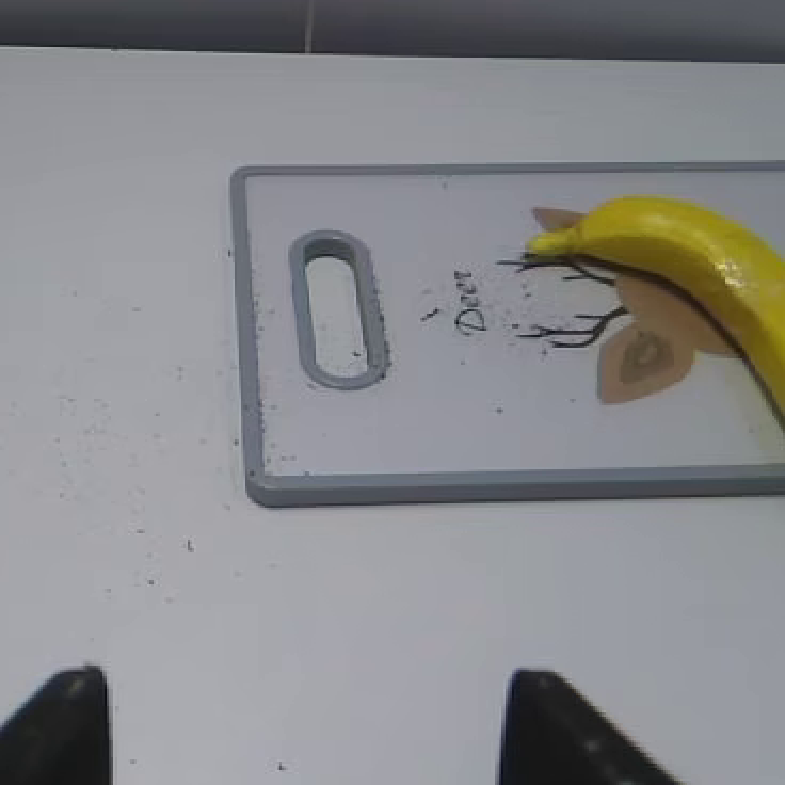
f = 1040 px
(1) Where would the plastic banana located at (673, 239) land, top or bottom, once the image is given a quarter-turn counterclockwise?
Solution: top
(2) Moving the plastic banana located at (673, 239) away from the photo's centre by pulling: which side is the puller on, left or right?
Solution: right
